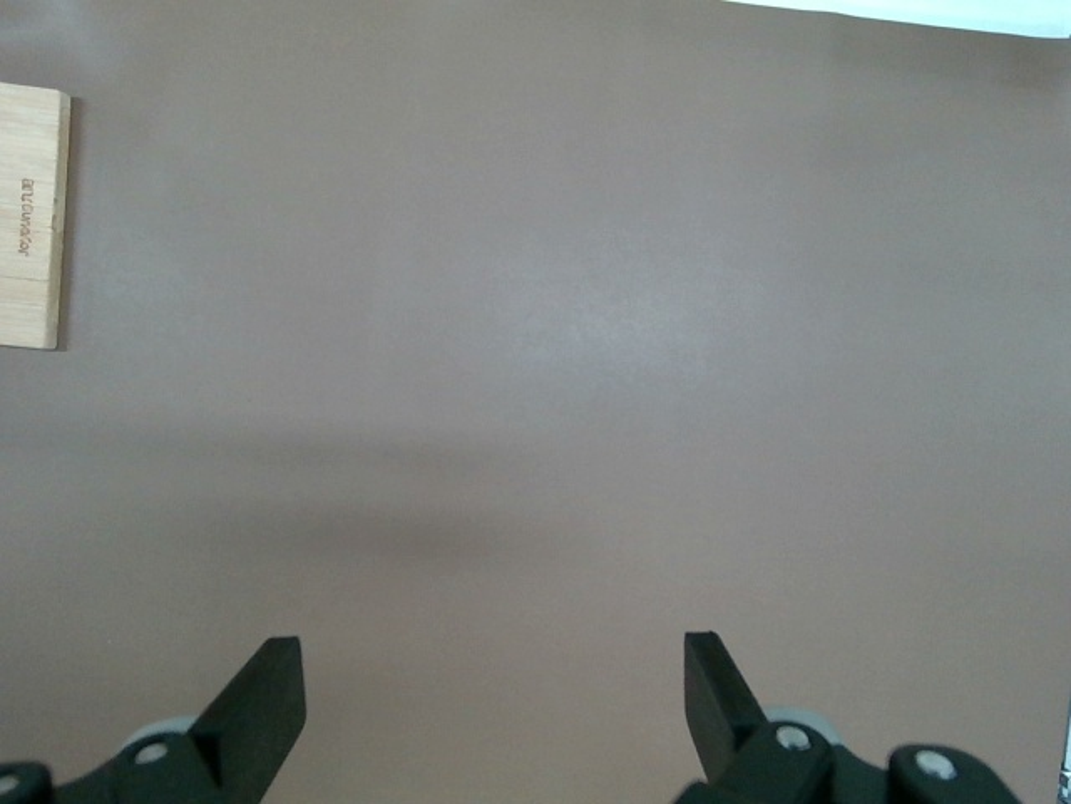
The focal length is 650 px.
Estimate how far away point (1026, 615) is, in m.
0.67
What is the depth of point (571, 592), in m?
0.65
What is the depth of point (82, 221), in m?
0.61
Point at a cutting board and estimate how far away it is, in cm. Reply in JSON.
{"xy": [34, 218], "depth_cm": 59.6}
